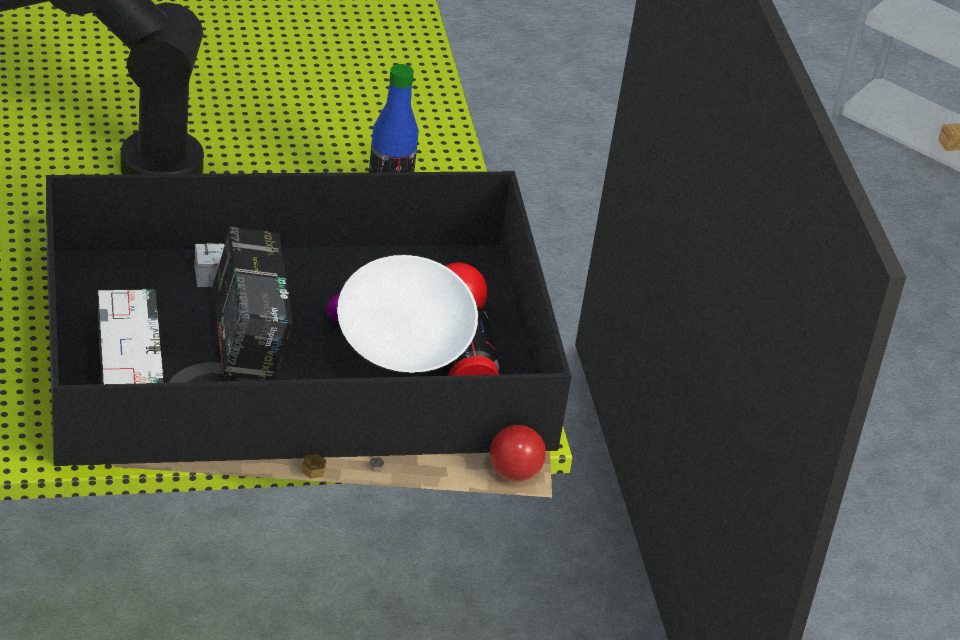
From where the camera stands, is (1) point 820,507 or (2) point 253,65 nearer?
(1) point 820,507

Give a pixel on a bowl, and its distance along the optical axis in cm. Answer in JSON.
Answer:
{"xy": [407, 314], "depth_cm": 293.9}

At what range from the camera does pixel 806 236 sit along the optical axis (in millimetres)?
3035

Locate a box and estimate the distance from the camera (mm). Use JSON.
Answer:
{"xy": [252, 304], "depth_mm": 2831}

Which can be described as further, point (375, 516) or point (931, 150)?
point (931, 150)

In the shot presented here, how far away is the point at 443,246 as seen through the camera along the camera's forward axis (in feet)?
10.344

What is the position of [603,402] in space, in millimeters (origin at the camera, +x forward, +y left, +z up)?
(4057, -210, -140)

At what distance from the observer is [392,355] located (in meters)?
2.903

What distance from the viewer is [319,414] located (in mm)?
2779

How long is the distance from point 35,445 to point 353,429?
372 mm

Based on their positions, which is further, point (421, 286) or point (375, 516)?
point (375, 516)

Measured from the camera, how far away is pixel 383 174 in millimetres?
3064

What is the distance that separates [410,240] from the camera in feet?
10.302

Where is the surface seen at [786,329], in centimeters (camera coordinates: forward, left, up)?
(312.2, -40.1, -1.2)

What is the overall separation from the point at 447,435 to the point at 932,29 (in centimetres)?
223.8

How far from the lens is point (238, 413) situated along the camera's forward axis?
275.8cm

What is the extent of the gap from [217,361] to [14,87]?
0.634 m

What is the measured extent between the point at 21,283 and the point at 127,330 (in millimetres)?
229

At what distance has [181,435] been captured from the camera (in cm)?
276.6
